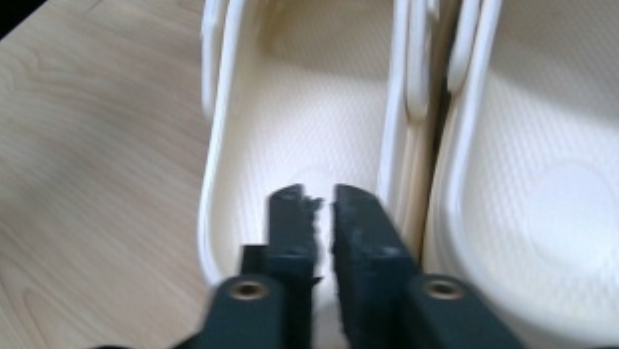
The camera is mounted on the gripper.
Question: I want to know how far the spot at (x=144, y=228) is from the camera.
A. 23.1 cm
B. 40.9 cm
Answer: A

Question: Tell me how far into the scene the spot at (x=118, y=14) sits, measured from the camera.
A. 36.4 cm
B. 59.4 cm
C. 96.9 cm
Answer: A

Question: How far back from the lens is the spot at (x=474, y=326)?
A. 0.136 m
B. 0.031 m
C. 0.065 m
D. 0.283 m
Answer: C

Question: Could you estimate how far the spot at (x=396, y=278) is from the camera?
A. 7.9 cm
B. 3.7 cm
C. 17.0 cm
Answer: A

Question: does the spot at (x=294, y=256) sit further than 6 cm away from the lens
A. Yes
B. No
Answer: A

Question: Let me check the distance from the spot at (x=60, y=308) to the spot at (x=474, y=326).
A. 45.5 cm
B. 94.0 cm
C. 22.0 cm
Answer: C

